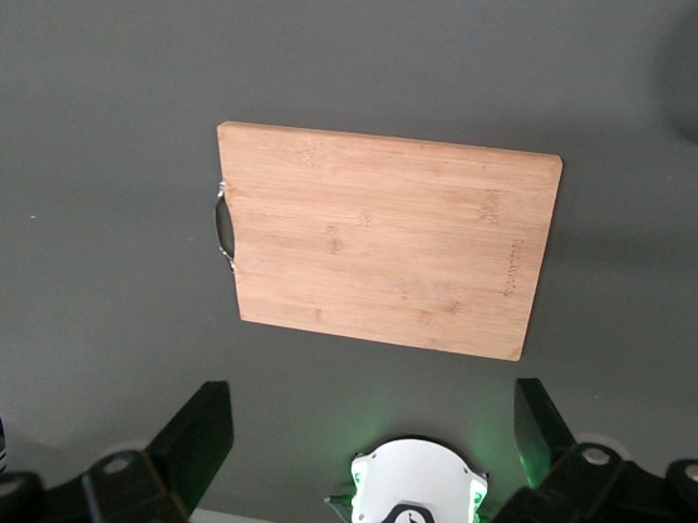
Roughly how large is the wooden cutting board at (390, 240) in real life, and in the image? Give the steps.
True size ≈ 32.4 cm
Edge pixels: (233, 223), (541, 258)
Size in the image = sqrt((541 - 233)^2 + (258 - 223)^2) = 310 px
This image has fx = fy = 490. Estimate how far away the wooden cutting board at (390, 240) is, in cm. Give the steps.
Distance from the camera = focal length * true size / size in the image = 490 * 32.4 / 310 = 51.2 cm
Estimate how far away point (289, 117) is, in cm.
47.3
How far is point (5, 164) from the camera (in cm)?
54.8
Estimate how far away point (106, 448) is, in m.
0.762
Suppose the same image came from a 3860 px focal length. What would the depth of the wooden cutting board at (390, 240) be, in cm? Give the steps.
Distance from the camera = focal length * true size / size in the image = 3860 * 32.4 / 310 = 403.4 cm
